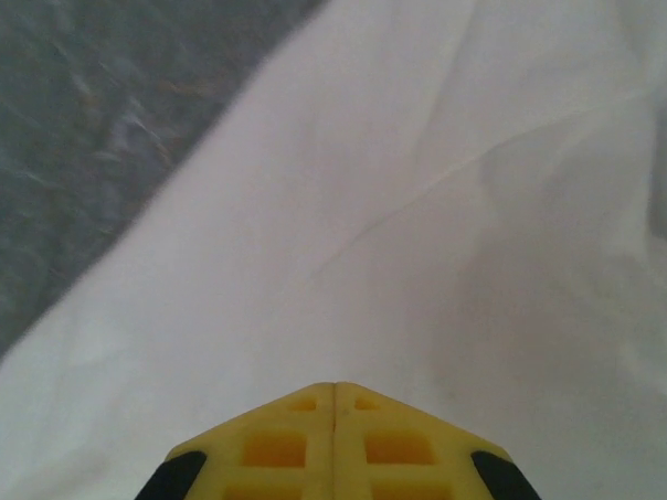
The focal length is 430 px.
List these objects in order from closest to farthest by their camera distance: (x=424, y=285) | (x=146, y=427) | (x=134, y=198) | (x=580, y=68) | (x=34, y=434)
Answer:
(x=580, y=68)
(x=424, y=285)
(x=134, y=198)
(x=146, y=427)
(x=34, y=434)

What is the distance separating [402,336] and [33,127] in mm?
185

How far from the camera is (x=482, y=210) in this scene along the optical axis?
0.391 feet

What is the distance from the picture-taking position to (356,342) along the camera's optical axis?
143mm

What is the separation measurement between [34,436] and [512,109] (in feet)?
0.91

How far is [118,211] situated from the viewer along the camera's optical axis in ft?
0.58

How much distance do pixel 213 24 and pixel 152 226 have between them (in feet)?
0.26

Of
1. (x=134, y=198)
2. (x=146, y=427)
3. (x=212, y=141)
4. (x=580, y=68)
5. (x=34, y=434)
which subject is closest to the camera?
(x=580, y=68)

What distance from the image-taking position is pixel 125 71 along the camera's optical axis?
6.45 inches

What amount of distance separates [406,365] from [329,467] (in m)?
0.08

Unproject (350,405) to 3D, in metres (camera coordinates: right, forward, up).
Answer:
(0.003, 0.080, -0.029)

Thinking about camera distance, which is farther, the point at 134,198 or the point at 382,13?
the point at 134,198

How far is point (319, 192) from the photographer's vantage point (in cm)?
13.9

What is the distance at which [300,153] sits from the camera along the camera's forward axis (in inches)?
5.47

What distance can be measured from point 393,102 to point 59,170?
0.15 m

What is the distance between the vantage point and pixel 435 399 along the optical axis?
0.441 feet

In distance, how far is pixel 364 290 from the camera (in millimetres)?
138

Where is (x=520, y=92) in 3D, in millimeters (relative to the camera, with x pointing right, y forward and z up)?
(49, 110, 41)

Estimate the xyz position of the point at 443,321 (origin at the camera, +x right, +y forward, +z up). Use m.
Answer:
(0.033, 0.129, -0.021)

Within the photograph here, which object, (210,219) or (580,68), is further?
(210,219)

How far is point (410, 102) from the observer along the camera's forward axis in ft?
0.40

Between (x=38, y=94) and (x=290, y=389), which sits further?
(x=38, y=94)

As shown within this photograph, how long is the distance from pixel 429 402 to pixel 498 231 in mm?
58
